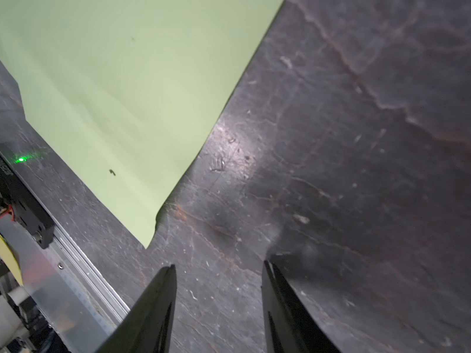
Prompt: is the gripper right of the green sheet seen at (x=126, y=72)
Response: Yes

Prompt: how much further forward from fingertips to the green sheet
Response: 4.4 centimetres

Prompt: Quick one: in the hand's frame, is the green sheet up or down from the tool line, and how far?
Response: Up: 8.5 centimetres

